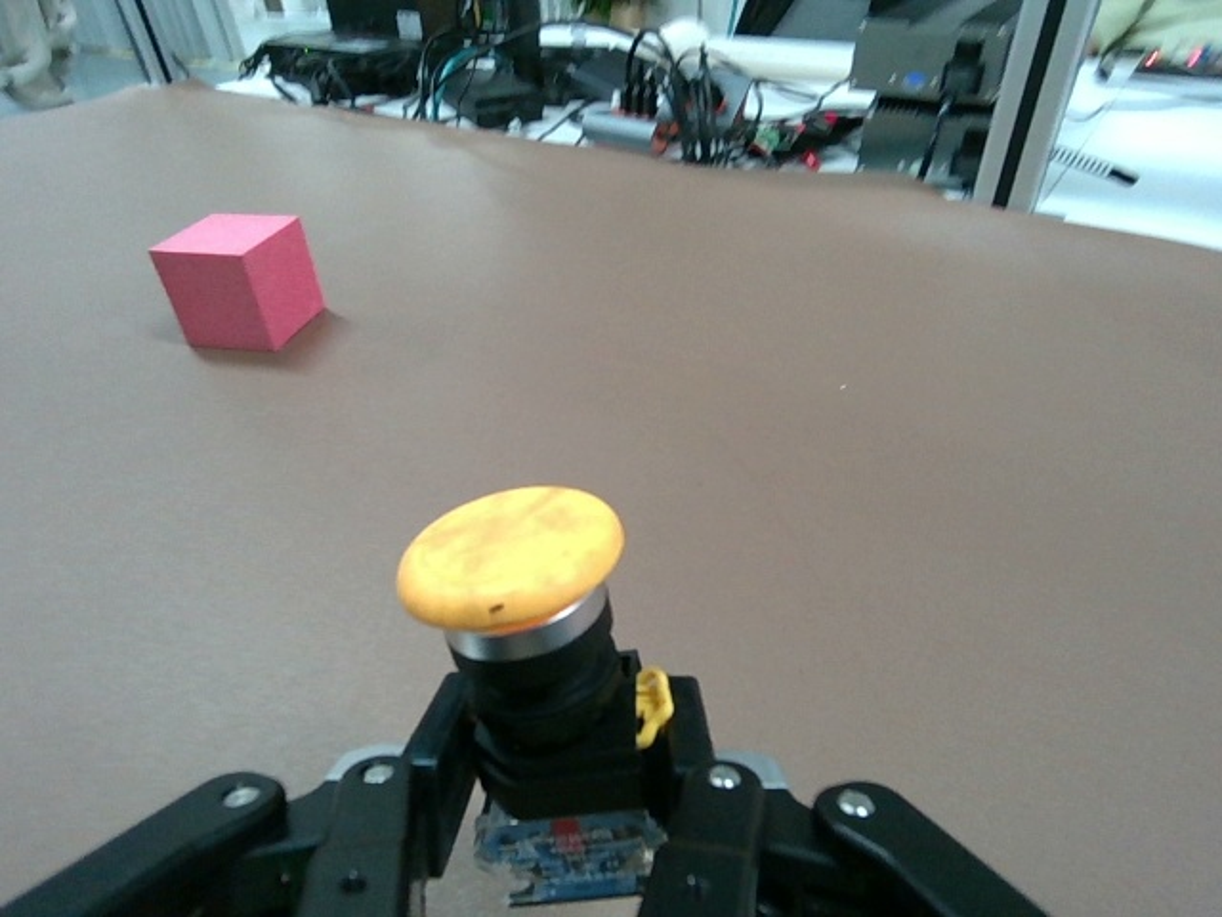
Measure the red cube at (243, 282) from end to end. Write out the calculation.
True span ≈ 8.1 cm
Endpoints: (177, 312), (309, 254)
Span in the image = √((309 - 177)² + (312 - 254)²) = 144 px
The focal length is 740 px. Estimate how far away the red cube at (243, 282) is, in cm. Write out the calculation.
Distance from the camera = focal length · true span / span in the image = 740 · 8.1 / 144 = 41.6 cm
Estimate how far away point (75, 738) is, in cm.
23.2
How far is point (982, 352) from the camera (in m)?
0.40
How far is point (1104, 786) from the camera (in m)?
0.21
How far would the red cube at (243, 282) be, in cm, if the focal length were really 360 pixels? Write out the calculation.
Distance from the camera = focal length · true span / span in the image = 360 · 8.1 / 144 = 20.2 cm
